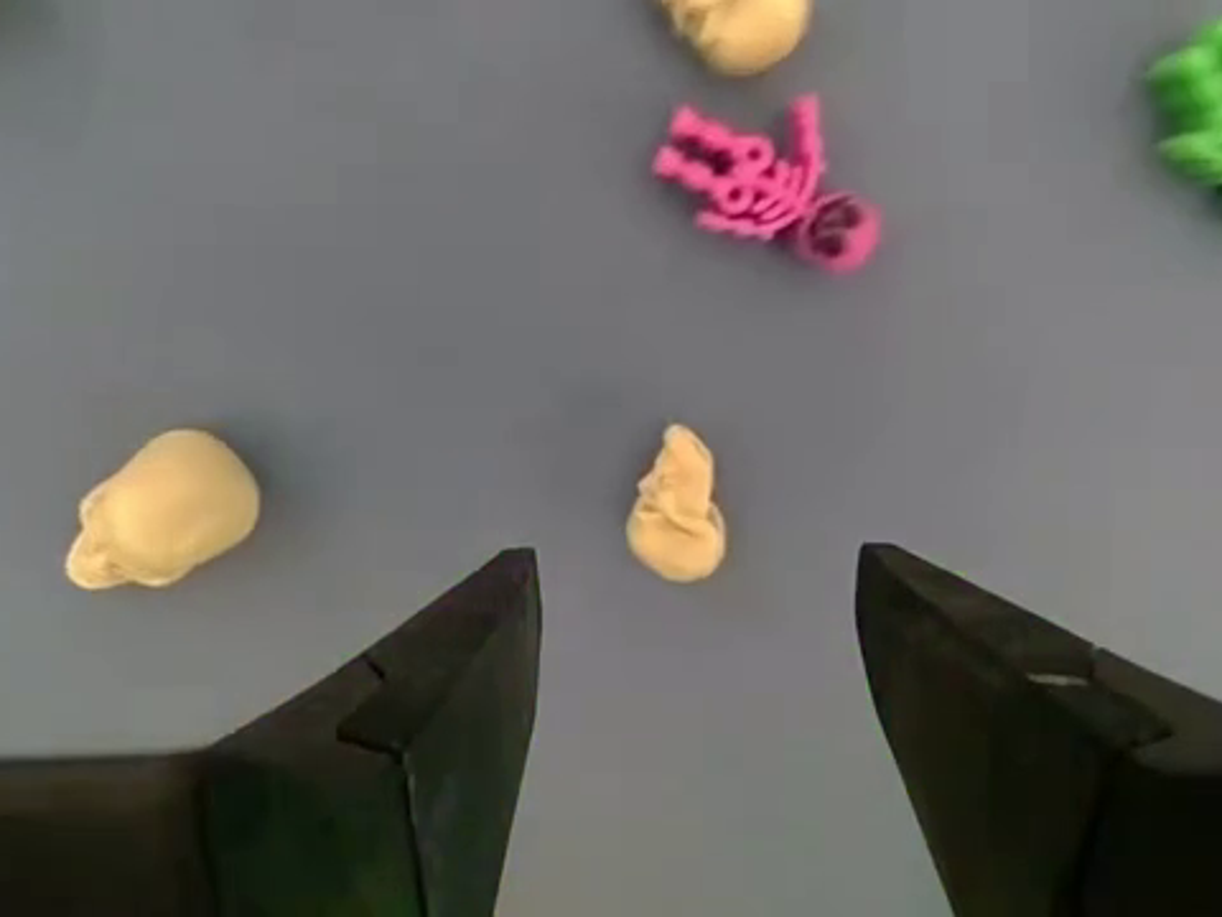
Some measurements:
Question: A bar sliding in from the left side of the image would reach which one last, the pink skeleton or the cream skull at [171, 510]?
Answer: The pink skeleton

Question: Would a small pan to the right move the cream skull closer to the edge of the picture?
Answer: Yes

